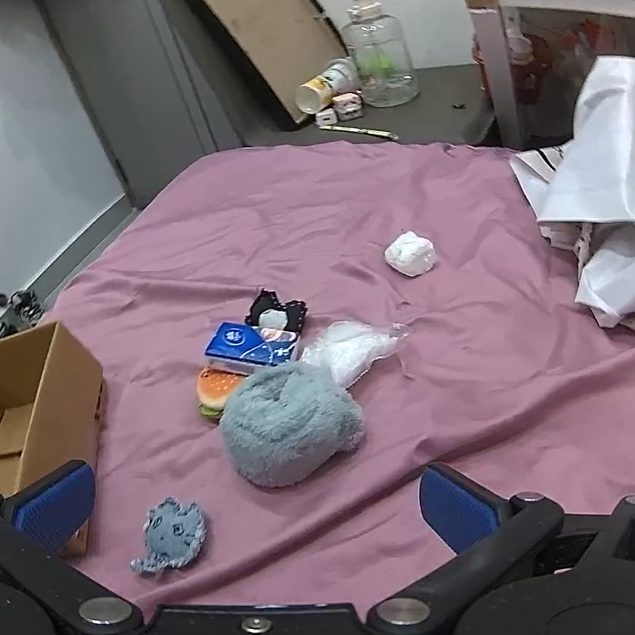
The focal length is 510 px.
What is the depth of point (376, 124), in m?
0.824
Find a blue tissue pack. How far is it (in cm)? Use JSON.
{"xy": [243, 350], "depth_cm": 41.9}
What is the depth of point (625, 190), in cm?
33.6
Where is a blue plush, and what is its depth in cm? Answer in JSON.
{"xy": [172, 528], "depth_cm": 34.5}
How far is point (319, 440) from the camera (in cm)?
32.6
